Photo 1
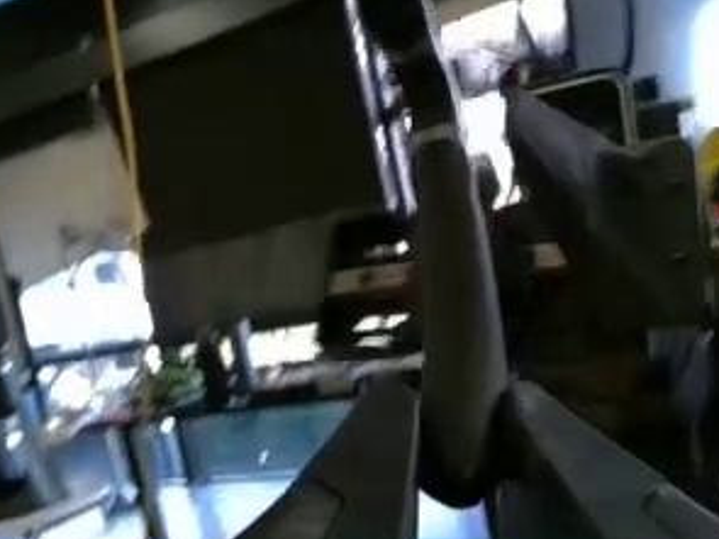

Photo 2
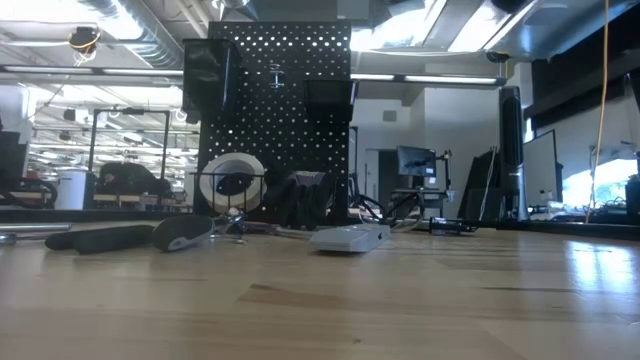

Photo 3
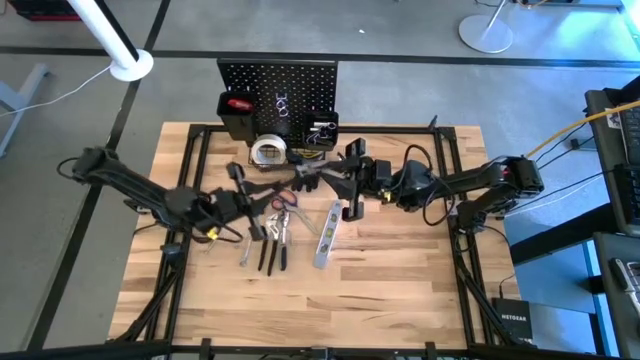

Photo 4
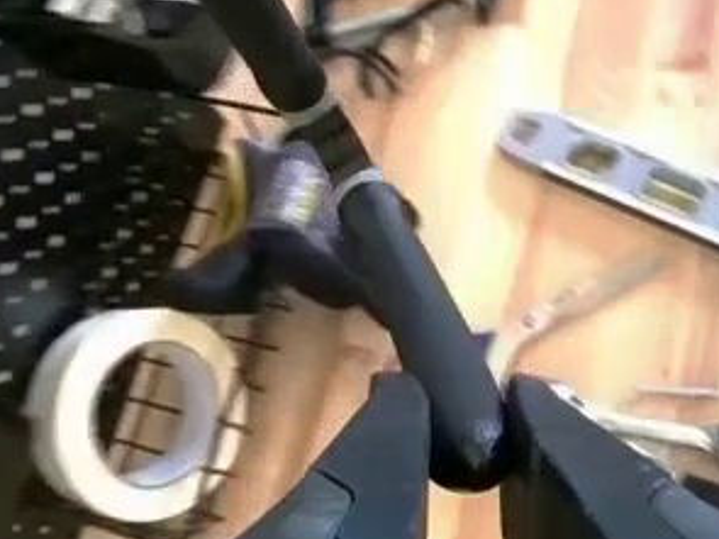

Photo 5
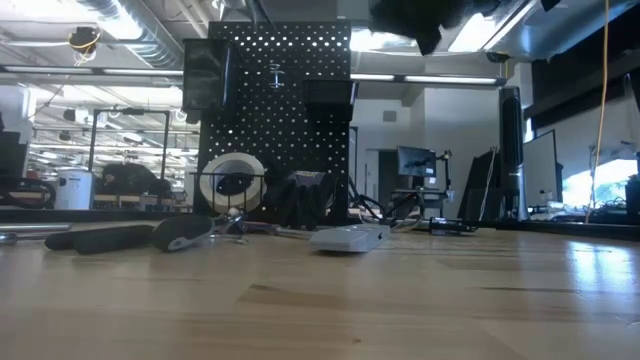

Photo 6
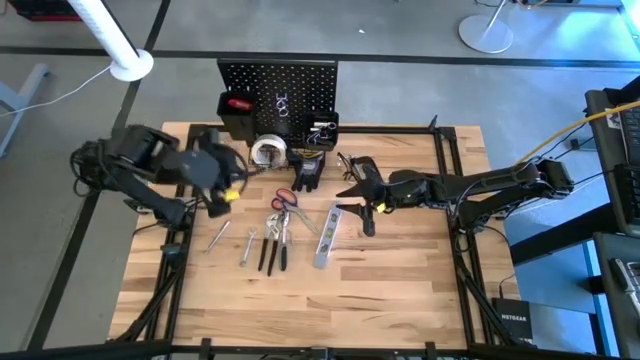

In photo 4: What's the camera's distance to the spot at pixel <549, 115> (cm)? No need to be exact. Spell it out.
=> Fifty-one centimetres
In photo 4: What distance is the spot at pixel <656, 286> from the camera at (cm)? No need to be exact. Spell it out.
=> Forty-seven centimetres
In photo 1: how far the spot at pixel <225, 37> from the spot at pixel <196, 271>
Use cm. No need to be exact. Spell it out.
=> Ninety-eight centimetres
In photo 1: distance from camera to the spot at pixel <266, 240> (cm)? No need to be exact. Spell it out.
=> Three hundred twenty-seven centimetres
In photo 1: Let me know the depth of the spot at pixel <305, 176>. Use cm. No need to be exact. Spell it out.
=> Three hundred twenty-one centimetres
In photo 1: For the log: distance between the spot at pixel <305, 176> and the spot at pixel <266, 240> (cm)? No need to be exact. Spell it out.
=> Thirty-one centimetres
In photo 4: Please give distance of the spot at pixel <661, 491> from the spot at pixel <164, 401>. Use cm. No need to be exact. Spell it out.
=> Forty-four centimetres
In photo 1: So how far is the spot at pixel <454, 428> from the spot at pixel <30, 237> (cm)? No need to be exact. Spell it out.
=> Three hundred eighty-one centimetres
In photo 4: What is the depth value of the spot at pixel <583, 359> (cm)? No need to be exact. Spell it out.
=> Forty-seven centimetres
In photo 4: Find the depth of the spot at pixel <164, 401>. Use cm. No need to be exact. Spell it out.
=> Forty-eight centimetres
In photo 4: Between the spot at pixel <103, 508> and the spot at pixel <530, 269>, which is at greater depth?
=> The spot at pixel <530, 269>
